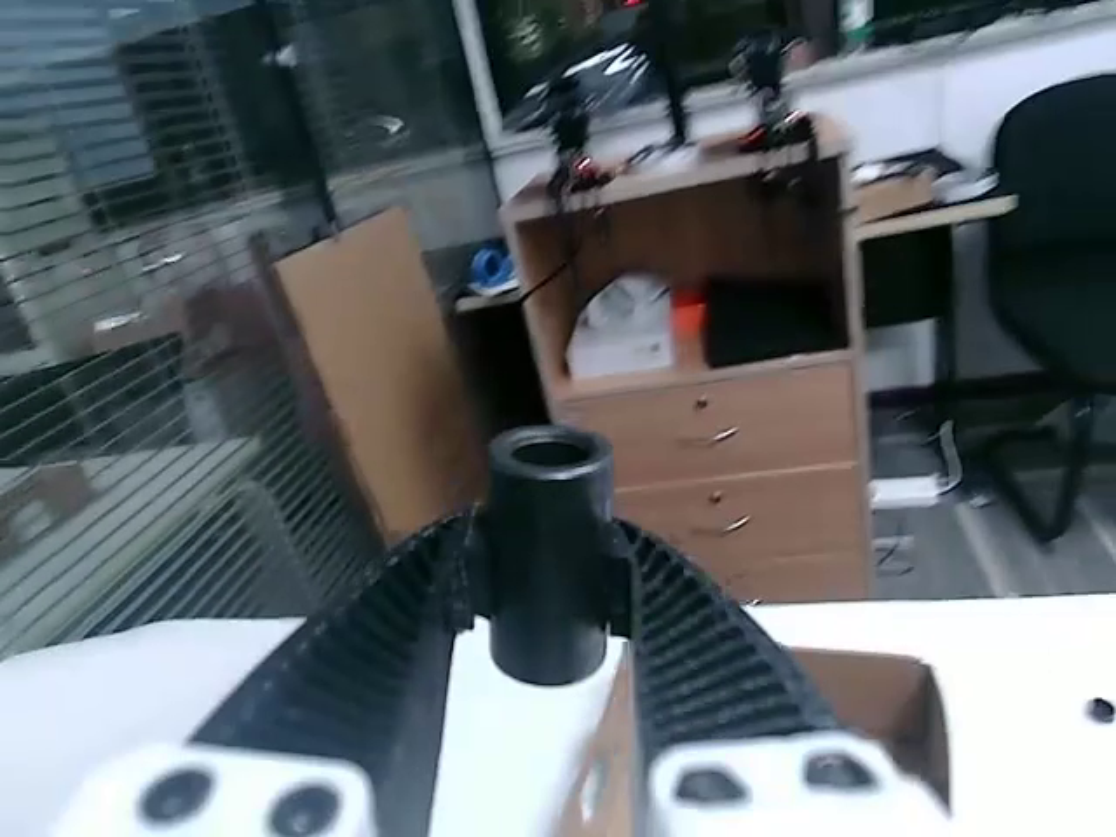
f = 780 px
Input: The black cylindrical sleeve at <550, 525>, length end to end?
1: 1.7 centimetres
2: 7.6 centimetres
3: 2.8 centimetres
4: 4.6 centimetres
Output: 4
Input: I need the width of the black cylindrical sleeve at <550, 525>.
Output: 1.9 centimetres
Input: How far does the camera sit from the black cylindrical sleeve at <550, 525>?
1: 12.9 centimetres
2: 6.9 centimetres
Output: 1
